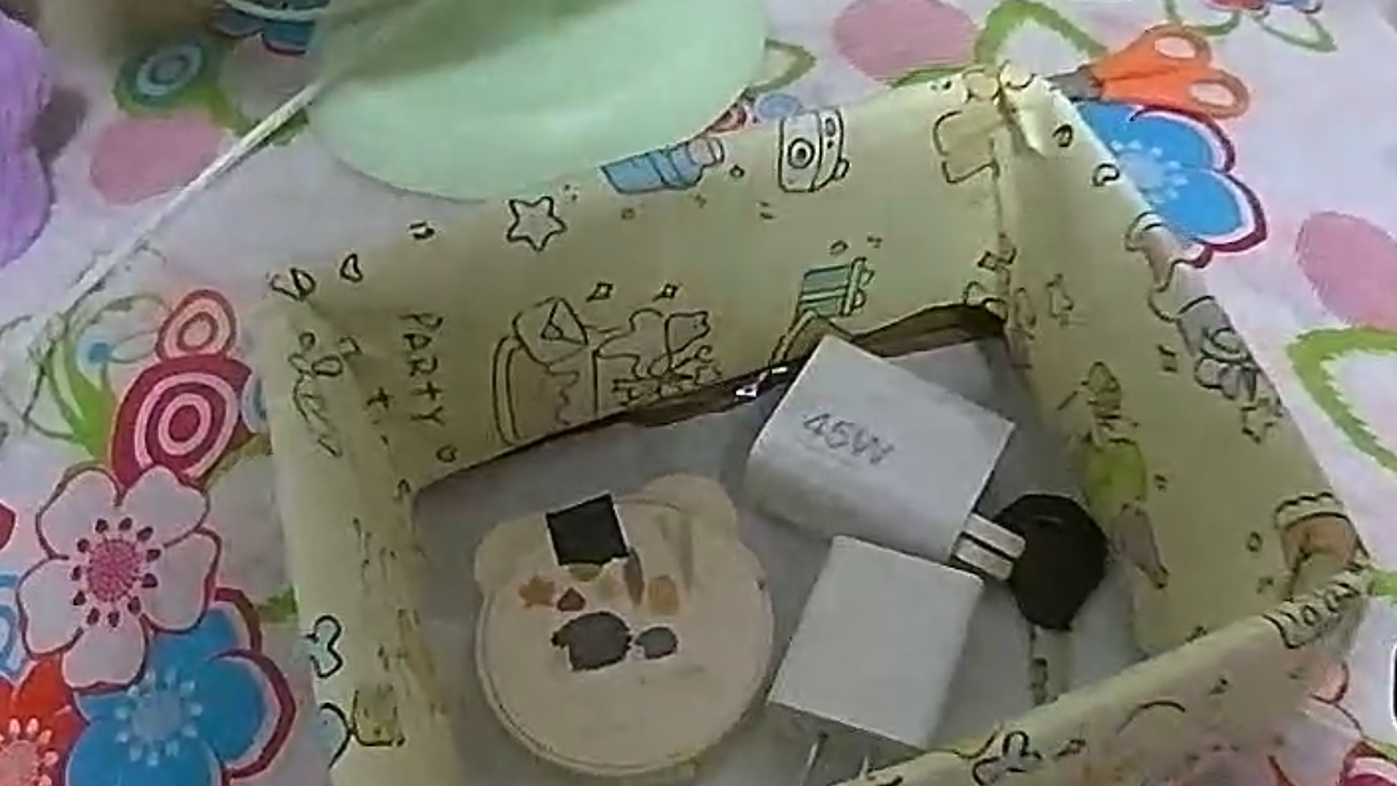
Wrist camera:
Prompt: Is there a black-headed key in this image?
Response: yes

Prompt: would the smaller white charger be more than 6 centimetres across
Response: no

